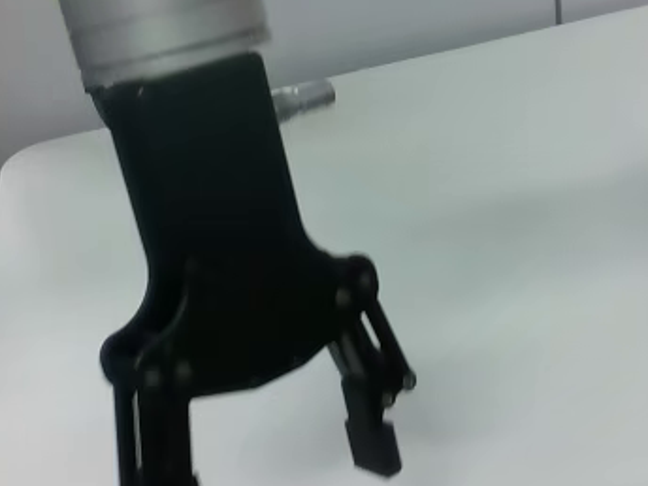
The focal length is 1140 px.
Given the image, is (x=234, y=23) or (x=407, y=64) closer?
(x=234, y=23)

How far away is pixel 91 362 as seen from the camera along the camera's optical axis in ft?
1.78

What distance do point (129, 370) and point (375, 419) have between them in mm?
92

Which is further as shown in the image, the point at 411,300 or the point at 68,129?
the point at 68,129

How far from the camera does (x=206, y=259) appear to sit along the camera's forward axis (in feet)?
1.06

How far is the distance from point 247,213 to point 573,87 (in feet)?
1.32

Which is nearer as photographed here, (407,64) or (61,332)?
(61,332)

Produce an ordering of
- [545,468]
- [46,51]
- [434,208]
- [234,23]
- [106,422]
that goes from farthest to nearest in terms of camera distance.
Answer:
[46,51]
[434,208]
[106,422]
[545,468]
[234,23]

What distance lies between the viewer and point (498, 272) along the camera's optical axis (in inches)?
21.37

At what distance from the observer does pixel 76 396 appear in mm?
526

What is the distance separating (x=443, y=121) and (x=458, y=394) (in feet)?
0.77

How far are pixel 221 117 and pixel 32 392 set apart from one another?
0.27 meters

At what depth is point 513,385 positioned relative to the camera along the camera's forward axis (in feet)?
1.57

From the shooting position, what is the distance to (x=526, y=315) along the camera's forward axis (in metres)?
0.51

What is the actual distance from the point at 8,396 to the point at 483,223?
9.67 inches

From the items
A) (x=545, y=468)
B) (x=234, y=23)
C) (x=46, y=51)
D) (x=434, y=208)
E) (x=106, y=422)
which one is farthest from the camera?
(x=46, y=51)

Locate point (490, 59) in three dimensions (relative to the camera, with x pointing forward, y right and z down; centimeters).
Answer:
(72.7, 10.6, -11.7)

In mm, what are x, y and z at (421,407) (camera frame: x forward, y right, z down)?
(476, 40, 69)

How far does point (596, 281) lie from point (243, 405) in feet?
0.56

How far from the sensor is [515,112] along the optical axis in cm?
66.6

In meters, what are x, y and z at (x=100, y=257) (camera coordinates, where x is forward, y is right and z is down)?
(0.619, -0.121, 0.008)

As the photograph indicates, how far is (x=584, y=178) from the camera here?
0.59 meters

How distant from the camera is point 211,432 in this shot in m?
0.49
